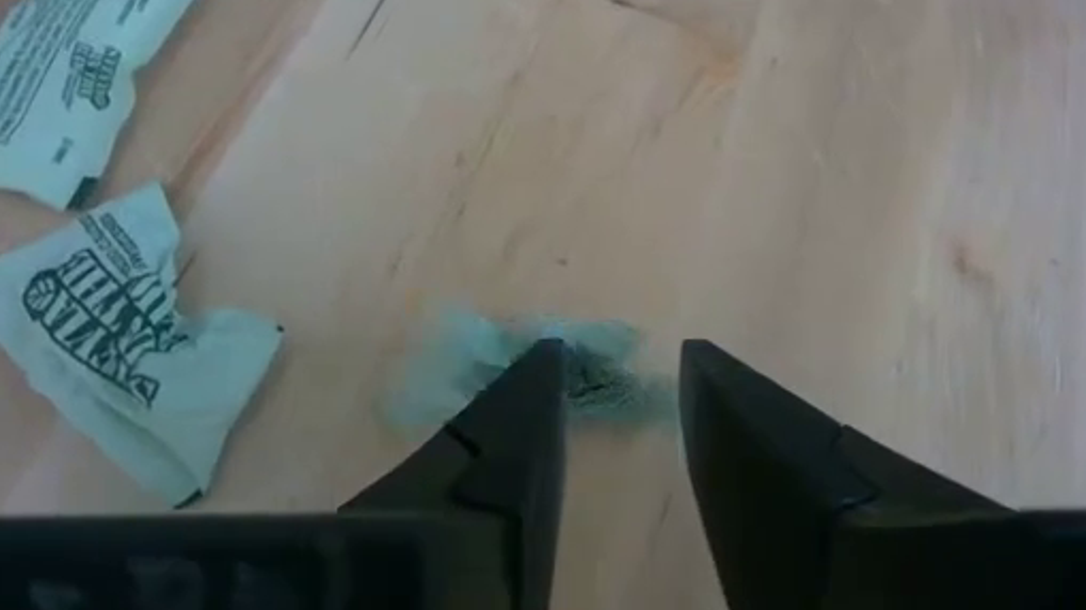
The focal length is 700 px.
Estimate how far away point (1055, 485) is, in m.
0.121
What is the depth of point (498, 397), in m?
0.083
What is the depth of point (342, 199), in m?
0.129
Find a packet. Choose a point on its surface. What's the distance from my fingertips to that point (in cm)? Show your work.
Where the fingertips would meet: pixel (639, 376), depth: about 10.9 cm
Packet: pixel (24, 135), depth: about 12.3 cm
Ahead = object depth - fingertip depth = 12.3 - 10.9 = 1.4 cm
Right of the fingertips: about -10.9 cm
Down from the fingertips: about -4.0 cm
Distance = sqrt(ahead^2 + right^2 + down^2) = sqrt(1.4^2 + (-10.9)^2 + (-4.0)^2) = 11.7 cm
